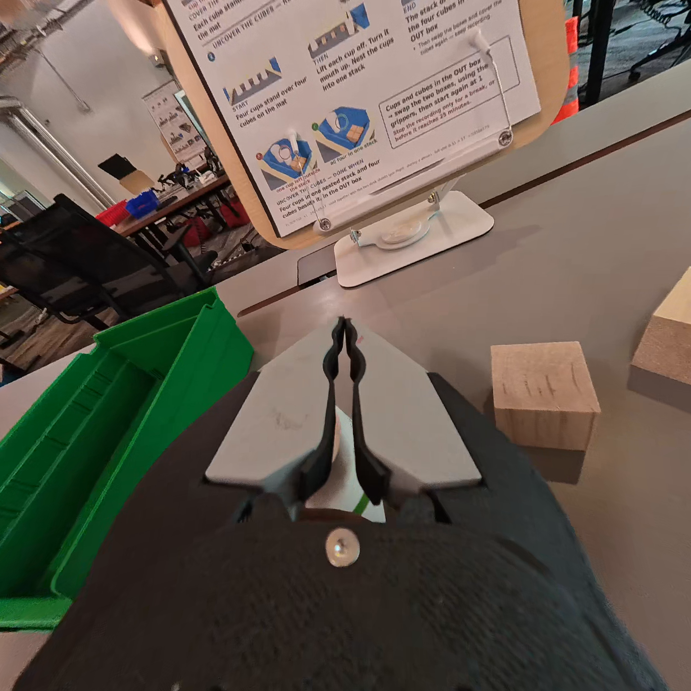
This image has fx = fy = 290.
The camera's distance to the green bin at pixel (112, 430) is greater than its distance to the spot at (463, 425) by 305 millimeters.
The spot at (41, 236) appears at a camera distance of 1286 millimeters.
Along the camera's viewing axis, the spot at (690, 525) is 149 millimeters out.
When the spot at (520, 165) and the spot at (134, 21) are compared by camera distance, the farther is the spot at (134, 21).
The spot at (619, 333) sits 228 millimeters from the camera.
From the viewpoint of this photo, the spot at (8, 129) is 4971 millimeters away.
